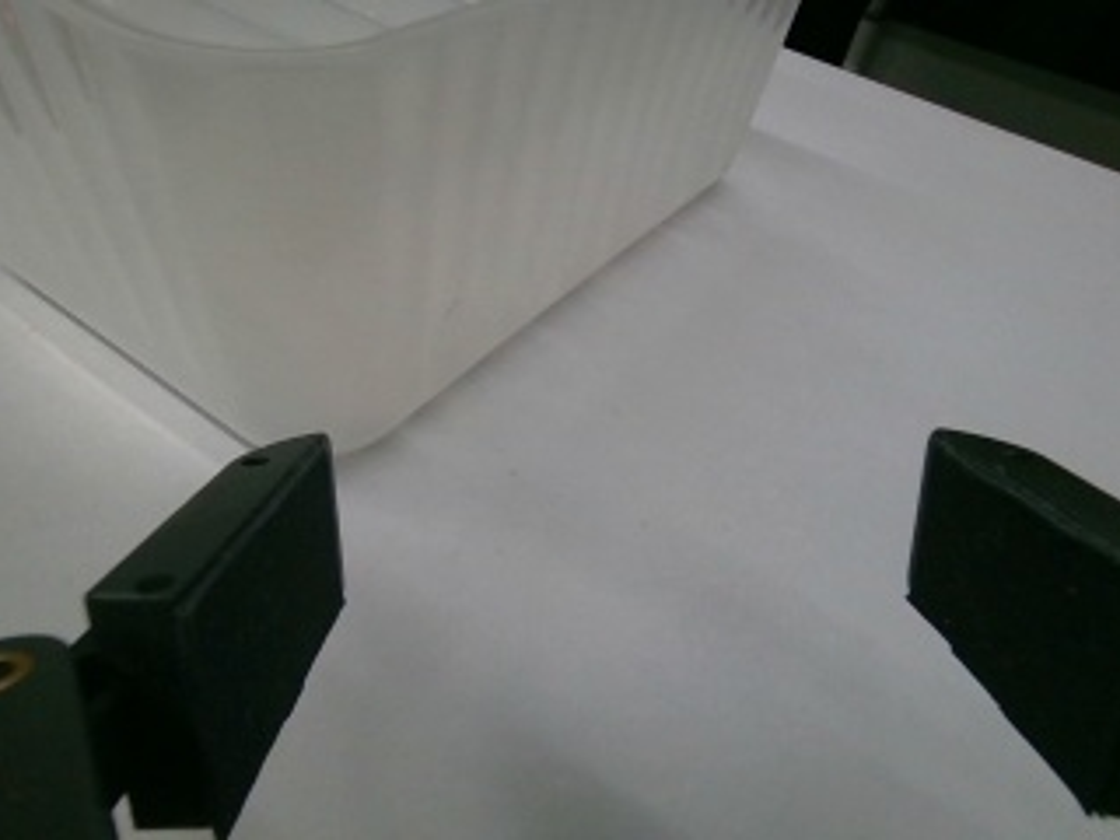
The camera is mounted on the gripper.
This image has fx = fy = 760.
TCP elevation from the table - 0.06 metres.
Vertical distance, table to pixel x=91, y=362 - 0.00 metres.
